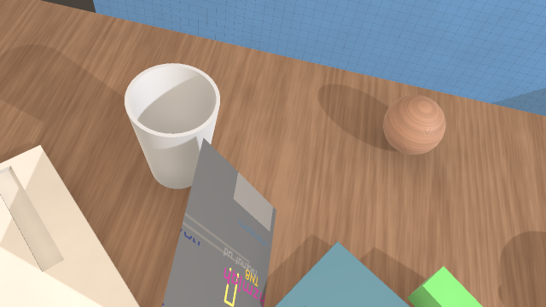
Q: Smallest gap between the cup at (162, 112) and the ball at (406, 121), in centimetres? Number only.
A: 16.5
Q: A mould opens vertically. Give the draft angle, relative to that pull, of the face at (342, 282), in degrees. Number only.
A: 90
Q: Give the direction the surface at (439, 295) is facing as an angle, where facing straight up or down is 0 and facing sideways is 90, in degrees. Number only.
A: 1
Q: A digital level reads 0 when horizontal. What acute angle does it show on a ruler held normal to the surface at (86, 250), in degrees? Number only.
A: 90
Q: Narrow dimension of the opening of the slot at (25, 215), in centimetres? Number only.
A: 1.7
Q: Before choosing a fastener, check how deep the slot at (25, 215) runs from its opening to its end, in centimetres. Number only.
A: 0.4
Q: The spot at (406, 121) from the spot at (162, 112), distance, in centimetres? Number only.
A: 21.4
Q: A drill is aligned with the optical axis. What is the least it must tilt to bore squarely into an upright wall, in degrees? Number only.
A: 57
